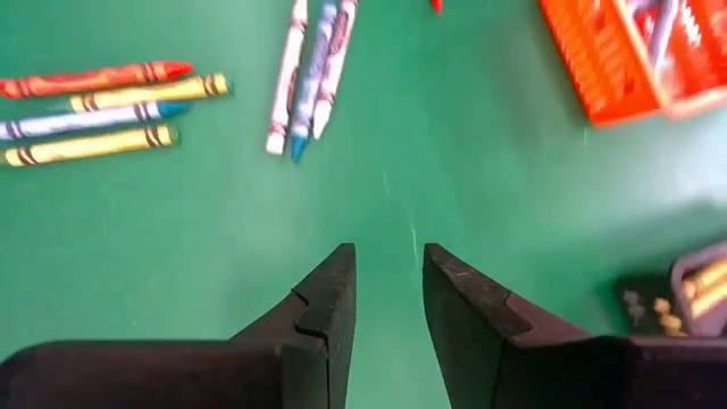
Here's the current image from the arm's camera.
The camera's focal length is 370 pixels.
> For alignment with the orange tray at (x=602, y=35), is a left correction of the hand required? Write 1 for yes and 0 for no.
0
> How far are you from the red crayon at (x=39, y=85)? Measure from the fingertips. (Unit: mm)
206 mm
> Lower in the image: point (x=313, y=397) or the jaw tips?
point (x=313, y=397)
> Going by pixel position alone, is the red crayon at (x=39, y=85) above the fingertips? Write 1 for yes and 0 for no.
1
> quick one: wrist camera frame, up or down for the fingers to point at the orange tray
up
